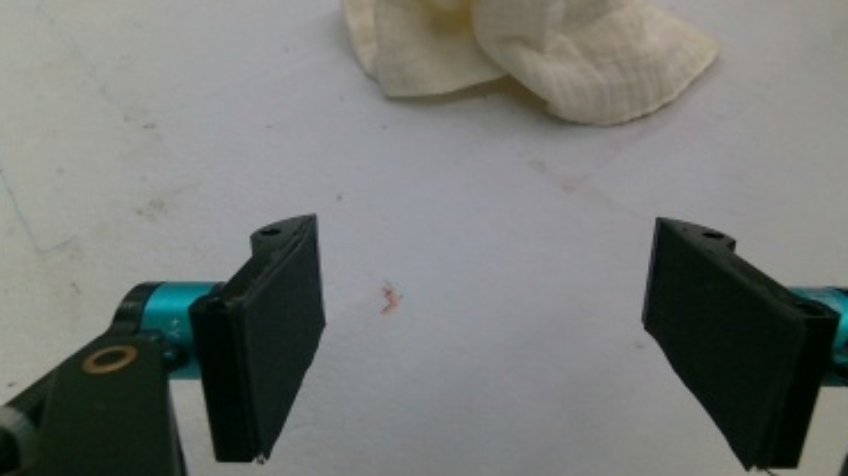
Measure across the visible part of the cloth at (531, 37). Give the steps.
True span ≈ 20.3 cm
Edge pixels: (351, 37), (709, 37)
Apparent span = 709 - 351 = 358 px
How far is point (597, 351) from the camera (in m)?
0.17
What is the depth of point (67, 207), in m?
0.20
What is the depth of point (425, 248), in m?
0.19
